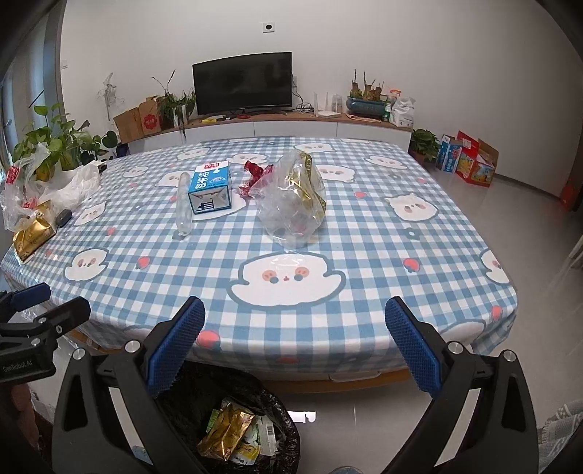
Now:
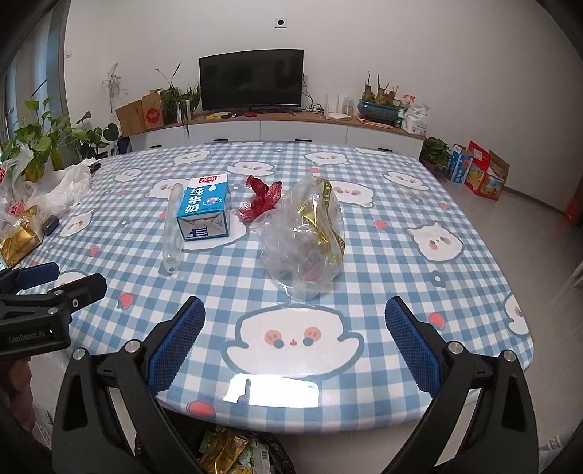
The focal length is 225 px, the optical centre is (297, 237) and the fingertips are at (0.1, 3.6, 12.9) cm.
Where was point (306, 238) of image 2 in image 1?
[293, 198]
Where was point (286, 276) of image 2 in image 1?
[279, 231]
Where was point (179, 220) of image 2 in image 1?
[190, 195]
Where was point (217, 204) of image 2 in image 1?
[221, 181]
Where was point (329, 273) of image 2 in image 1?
[313, 225]
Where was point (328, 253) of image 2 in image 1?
[311, 209]
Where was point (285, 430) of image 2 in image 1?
[281, 352]
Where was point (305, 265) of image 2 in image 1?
[294, 219]
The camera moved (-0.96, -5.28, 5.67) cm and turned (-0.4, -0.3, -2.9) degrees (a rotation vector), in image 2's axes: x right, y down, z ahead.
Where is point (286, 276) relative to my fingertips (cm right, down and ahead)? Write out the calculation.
Match in image 1: (279, 231)
Lens distortion: small
Without the rotation = (279, 231) rotated by (0.4, 0.3, 2.9) degrees = (281, 229)
Disparity in y = 229 - 276 = -47 px
Pixels from centre = 229 - 237 = -8 px
Depth = (focal length * move down - pixels from centre * move ahead) / disparity = (225 * (-5.28) - (-8) * 5.67) / (-47) = (-1188 - (-45.36)) / (-47) = -1142.64 / (-47) = 24.3 cm
Right of the camera = (x - centre x) * depth / focal length = (286 - 297) * 24.3 / 225 = -1.2 cm
Down from the camera = (y - centre y) * depth / focal length = (276 - 237) * 24.3 / 225 = 4.2 cm
Offset = (right, down, depth) - fingertips = (-1.2, 4.2, 24.3) - (0.1, 3.6, 12.9) = (-1.3, 0.6, 11.4) cm
Would the fingertips close on that exact spot? no
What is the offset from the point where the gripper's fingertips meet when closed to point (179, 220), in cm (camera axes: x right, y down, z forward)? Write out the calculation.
Match in image 1: (190, 195)
Lens distortion: too large to triangulate
Depth by eye ≈ 25.6 cm
Right of the camera ≈ -14.8 cm
Down from the camera ≈ -2.1 cm
Offset = (right, down, depth) - fingertips = (-14.8, -2.1, 25.6) - (0.1, 3.6, 12.9) = (-14.9, -5.7, 12.7) cm
Would the fingertips close on that exact spot? no
